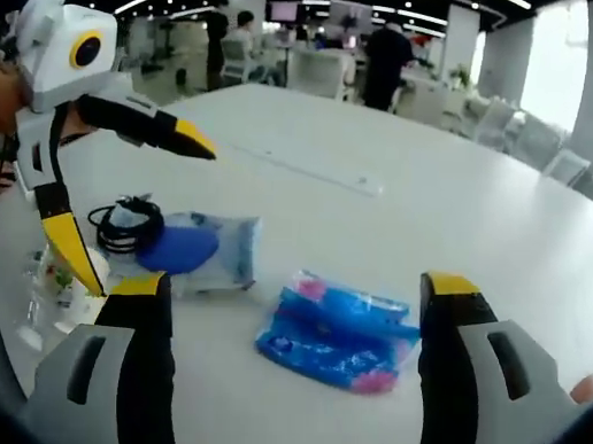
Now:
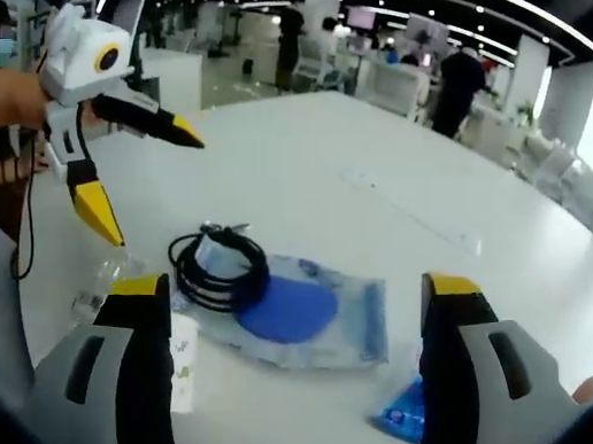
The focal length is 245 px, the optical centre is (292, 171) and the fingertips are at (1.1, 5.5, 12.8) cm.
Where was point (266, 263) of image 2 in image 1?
[162, 216]
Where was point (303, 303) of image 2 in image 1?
[190, 243]
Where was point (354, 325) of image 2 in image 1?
[230, 255]
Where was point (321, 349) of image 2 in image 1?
[201, 276]
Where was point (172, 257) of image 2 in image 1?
[94, 222]
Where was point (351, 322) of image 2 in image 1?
[227, 254]
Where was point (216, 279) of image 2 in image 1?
[123, 230]
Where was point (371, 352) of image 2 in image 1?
[241, 276]
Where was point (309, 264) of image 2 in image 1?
[198, 215]
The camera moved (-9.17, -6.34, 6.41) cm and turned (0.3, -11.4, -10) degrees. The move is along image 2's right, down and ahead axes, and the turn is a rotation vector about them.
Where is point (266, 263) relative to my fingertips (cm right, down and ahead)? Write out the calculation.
Same point in image 1: (162, 216)
Lens distortion: large, but it has little effect on this depth
With the camera's turn undone = (162, 216) rotated by (-0.3, 11.4, 10) degrees = (214, 196)
Shift in y = 196 - 263 = -67 px
Pixels from centre = 196 - 171 = 25 px
Depth = (focal length · move down - pixels from centre · move ahead) / shift = (245 · (-6.34) - 25 · 6.41) / (-67) = (-1553.3 - 160.25) / (-67) = -1713.55 / (-67) = 25.6 cm
Right of the camera ≈ -2.8 cm
Down from the camera ≈ 10.1 cm
From the fingertips = (right, down, depth) - fingertips = (-2.8, 10.1, 25.6) - (1.1, 5.5, 12.8) = (-3.9, 4.6, 12.8) cm
Between the fingers? no
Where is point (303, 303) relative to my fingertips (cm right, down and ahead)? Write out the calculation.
Same point in image 1: (190, 243)
Lens distortion: too large to triangulate
Depth ≈ 21.7 cm
Right of the camera ≈ 1.1 cm
Down from the camera ≈ 13.1 cm
From the fingertips = (right, down, depth) - fingertips = (1.1, 13.1, 21.7) - (1.1, 5.5, 12.8) = (0.0, 7.6, 8.9) cm
Between the fingers? no
